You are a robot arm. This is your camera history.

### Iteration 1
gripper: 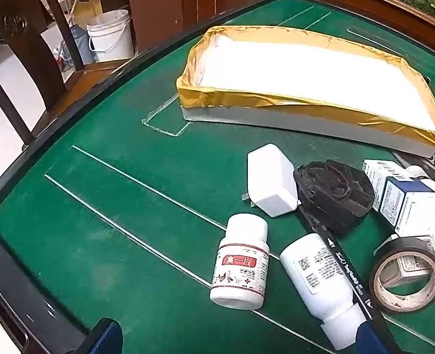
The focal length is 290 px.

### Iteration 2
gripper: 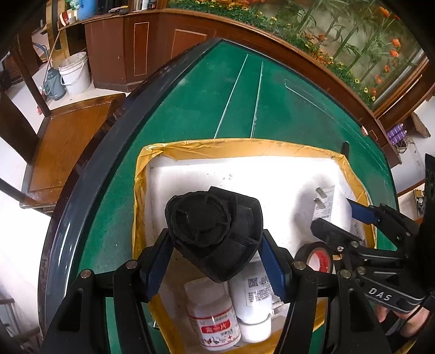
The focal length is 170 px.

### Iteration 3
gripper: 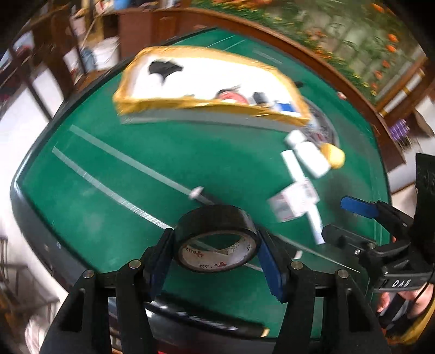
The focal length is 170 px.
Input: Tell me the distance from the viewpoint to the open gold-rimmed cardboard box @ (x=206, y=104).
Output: 17.8 cm
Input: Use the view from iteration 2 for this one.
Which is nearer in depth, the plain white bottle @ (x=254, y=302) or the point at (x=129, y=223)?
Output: the plain white bottle @ (x=254, y=302)
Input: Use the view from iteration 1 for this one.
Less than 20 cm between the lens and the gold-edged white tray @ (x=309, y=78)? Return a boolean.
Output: false
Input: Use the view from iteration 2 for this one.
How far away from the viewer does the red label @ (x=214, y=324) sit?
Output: 8.9 cm
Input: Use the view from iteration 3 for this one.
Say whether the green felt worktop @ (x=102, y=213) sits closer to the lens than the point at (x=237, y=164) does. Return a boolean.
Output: true
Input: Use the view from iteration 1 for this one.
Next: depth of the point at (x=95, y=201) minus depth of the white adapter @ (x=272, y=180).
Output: 4.2 cm
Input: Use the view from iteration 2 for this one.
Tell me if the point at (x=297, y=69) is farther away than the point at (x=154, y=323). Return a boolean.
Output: true
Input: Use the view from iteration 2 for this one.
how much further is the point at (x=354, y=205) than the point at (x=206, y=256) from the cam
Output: 4.6 cm
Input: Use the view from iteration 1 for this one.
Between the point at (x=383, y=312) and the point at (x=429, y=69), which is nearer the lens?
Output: the point at (x=383, y=312)
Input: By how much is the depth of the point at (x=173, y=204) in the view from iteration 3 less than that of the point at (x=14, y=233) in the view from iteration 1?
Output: 5.6 cm
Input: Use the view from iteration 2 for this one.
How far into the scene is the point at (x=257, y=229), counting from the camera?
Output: 10.7 cm
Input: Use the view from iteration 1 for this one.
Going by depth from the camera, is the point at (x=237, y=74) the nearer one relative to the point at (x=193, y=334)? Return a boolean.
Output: false
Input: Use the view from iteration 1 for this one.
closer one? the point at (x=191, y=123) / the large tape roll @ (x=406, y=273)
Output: the large tape roll @ (x=406, y=273)
